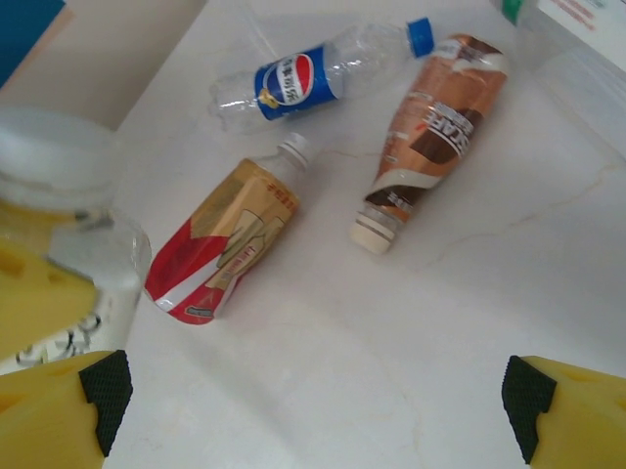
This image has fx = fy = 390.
1. With y measured upward from the image's bottom edge, is the y of the blue-labelled bottle at (294, 79) greater than the y of the red-and-tan bottle at (230, 235)?
Options: yes | no
yes
2. Would a rule saying the gripper must be to the right of the red-and-tan bottle at (230, 235), in the camera's view, be satisfied?
Options: yes | no
yes
3. From the camera's angle, does the blue-labelled bottle at (294, 79) head right if it's pushed at the brown-labelled bottle at (435, 117)?
Options: yes | no
yes
4. In top-left-origin pixel coordinates, is the y of the red-and-tan bottle at (230, 235) minus the y of the brown-labelled bottle at (435, 117) negative or positive?
Options: positive | negative
positive
5. Seen from the camera, does reaching the red-and-tan bottle at (230, 235) from its left put the hand between the brown-labelled bottle at (435, 117) and the red-and-tan bottle at (230, 235)?
Options: no | yes
no
